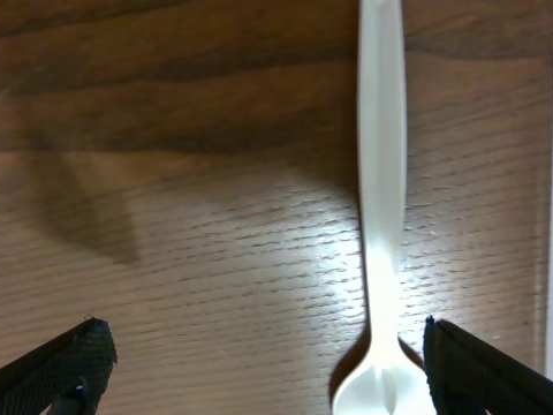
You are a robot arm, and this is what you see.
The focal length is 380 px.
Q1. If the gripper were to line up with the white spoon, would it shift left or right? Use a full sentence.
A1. The side of the gripper that the white spoon is on is the right.

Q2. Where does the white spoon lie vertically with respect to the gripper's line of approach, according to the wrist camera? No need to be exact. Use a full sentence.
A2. In gripper coordinates, the vertical delta from the gripper's pointing axis to the white spoon is 2 inches down.

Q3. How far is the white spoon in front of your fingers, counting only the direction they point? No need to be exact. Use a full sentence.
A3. In the gripper's forward direction, the gap from the tips to the white spoon measures 1 inch.

